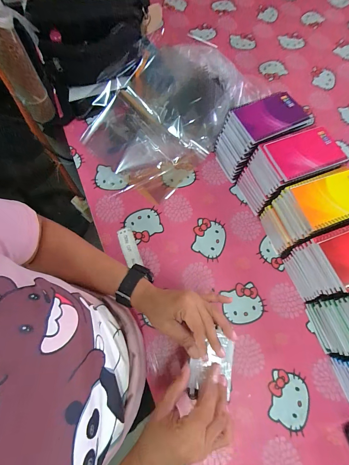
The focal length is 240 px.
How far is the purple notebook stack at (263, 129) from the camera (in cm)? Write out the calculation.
Opposite edges: (216, 159), (294, 100)
Real size ≈ 21.6 cm
Apparent size = √((294 - 216)² + (159 - 100)²) = 98 px
Depth = focal length · real size / apparent size = 240 · 21.6 / 98 = 52.9 cm
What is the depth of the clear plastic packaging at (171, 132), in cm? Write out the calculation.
Opposite edges: (221, 54), (112, 169)
Real size ≈ 38.6 cm
Apparent size = √((221 - 112)² + (169 - 54)²) = 158 px
Depth = focal length · real size / apparent size = 240 · 38.6 / 158 = 58.6 cm
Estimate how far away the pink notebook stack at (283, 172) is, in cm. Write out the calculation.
Opposite edges: (241, 193), (332, 138)
Real size ≈ 22.1 cm
Apparent size = √((332 - 241)² + (193 - 138)²) = 106 px
Depth = focal length · real size / apparent size = 240 · 22.1 / 106 = 50.0 cm
